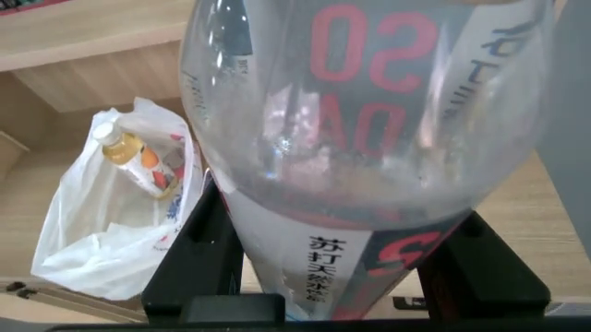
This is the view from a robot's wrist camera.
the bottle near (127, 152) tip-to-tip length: 18.5 cm
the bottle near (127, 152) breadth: 5.8 cm
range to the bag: 48.1 cm
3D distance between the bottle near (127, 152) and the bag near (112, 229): 12.9 cm
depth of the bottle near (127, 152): 51.6 cm
